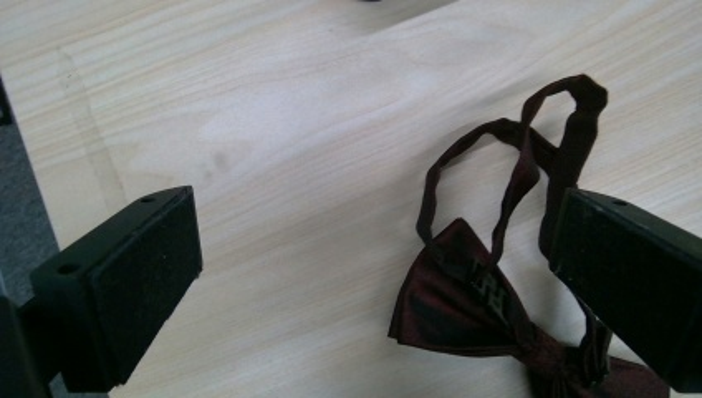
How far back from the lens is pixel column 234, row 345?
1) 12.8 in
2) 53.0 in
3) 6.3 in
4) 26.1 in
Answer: 3
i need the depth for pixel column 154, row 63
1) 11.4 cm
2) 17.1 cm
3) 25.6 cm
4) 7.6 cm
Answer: 2
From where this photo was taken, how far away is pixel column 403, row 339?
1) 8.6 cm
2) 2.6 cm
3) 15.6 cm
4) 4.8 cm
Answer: 3
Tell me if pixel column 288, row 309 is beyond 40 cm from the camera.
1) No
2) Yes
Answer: 1
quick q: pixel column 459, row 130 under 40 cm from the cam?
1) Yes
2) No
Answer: 1
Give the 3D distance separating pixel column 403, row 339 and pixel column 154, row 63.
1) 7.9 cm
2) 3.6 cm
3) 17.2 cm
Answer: 3
